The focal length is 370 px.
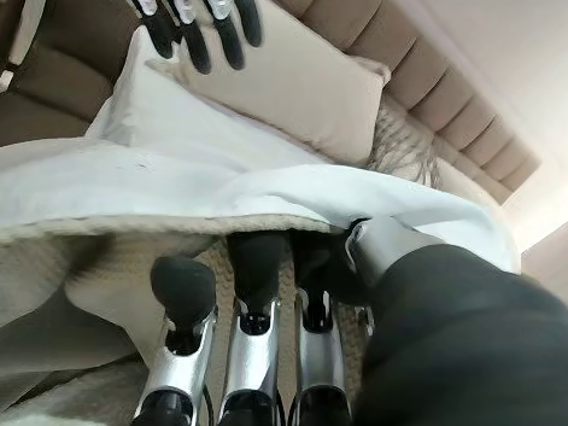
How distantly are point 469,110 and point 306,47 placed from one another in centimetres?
80.0

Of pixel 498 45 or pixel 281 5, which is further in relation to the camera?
pixel 498 45

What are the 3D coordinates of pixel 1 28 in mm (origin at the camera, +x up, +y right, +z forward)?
(337, -517, 699)

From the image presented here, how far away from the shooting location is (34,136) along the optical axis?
0.66 meters

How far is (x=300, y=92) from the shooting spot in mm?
914

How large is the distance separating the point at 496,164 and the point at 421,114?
529 millimetres

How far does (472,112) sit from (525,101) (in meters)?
0.41

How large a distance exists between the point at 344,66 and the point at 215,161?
0.62 m

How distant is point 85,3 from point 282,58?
468mm

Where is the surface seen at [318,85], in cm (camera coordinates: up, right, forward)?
(32.2, 9.1, 95.7)

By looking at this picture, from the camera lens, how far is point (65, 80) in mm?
823

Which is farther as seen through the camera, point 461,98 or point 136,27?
point 461,98

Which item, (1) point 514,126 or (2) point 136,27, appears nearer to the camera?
(2) point 136,27

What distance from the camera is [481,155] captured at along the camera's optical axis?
1.59 metres

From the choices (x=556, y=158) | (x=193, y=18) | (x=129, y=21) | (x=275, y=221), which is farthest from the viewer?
(x=556, y=158)

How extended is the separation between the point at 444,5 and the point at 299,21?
58.2 centimetres

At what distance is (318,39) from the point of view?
3.411 ft

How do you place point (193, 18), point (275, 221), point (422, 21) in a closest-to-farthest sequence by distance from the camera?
point (275, 221)
point (193, 18)
point (422, 21)

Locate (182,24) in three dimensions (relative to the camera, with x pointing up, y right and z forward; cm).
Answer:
(10.4, -5.6, 21.3)

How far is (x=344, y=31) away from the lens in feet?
3.69

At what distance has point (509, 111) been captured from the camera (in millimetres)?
1680

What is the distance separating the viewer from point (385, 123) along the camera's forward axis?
3.741 ft

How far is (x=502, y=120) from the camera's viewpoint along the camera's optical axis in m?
1.51
